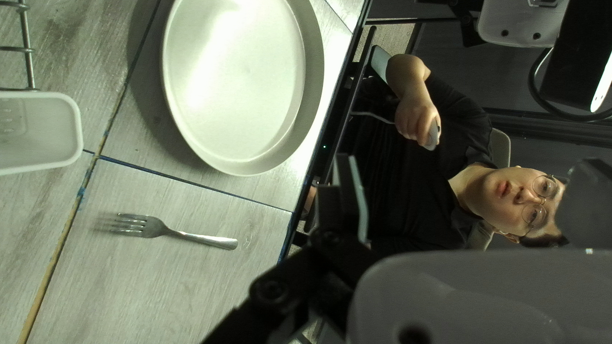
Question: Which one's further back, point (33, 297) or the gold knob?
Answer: Not in this picture

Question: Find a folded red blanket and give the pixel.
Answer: Can't see any folded red blanket

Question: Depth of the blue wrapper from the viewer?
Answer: Not in this picture

